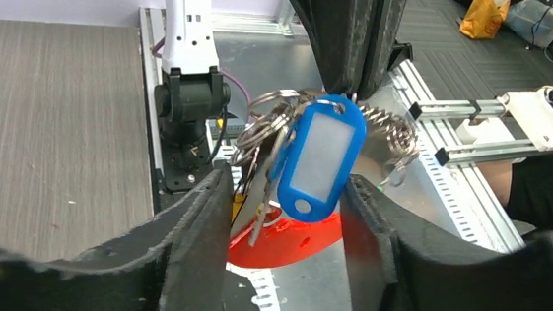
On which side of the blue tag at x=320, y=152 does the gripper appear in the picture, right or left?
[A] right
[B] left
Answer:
[B] left
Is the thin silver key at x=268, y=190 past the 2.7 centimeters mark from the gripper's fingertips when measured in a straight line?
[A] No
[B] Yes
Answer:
[A] No
